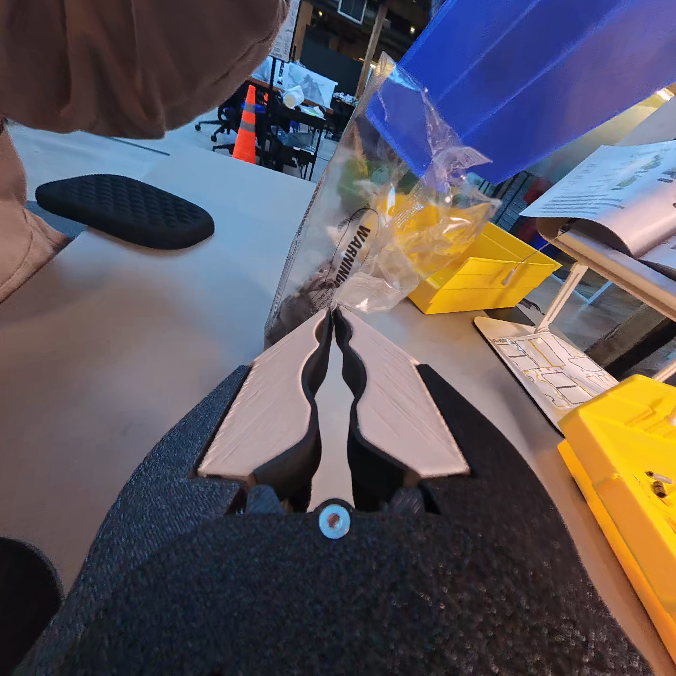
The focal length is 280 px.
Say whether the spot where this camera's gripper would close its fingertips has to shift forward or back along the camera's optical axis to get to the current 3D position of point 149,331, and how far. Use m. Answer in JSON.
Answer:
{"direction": "forward", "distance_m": 0.091}

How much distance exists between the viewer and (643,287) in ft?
0.934

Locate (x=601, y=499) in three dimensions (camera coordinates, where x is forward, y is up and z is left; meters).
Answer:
(0.228, -0.130, -0.212)

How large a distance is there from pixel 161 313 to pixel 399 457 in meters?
0.269

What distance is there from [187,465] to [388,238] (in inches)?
4.96

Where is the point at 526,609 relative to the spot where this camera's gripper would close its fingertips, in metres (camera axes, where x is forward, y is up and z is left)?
(-0.111, -0.054, -0.028)

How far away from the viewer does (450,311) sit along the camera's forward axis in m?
0.449

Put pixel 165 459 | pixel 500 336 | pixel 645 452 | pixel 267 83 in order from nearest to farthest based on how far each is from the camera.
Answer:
pixel 165 459 < pixel 645 452 < pixel 500 336 < pixel 267 83

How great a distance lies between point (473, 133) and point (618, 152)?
36.9 centimetres

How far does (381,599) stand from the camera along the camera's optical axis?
4.3 cm

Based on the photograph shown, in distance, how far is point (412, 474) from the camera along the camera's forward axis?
0.208 feet

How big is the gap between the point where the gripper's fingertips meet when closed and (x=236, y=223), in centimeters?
37.8

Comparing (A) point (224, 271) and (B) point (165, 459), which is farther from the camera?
(A) point (224, 271)

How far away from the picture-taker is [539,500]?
0.059 meters

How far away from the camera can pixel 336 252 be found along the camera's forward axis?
0.477 ft

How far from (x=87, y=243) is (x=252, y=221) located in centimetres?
23.1

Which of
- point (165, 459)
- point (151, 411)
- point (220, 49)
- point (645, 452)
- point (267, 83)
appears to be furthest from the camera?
point (267, 83)

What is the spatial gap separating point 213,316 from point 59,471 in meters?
0.160

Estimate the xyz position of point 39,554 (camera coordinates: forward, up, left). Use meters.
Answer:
(0.131, -0.100, 0.138)

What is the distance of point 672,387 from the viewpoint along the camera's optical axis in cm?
24.6

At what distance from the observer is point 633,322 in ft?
6.433

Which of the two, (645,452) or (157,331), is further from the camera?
(645,452)

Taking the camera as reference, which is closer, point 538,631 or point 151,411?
point 538,631

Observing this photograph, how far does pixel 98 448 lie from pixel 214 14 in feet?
1.031

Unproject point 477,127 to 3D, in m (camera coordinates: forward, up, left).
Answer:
(0.147, 0.109, -0.072)

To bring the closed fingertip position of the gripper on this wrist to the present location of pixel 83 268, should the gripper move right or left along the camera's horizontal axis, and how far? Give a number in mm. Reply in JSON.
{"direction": "left", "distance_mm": 245}

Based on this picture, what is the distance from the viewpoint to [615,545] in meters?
0.224
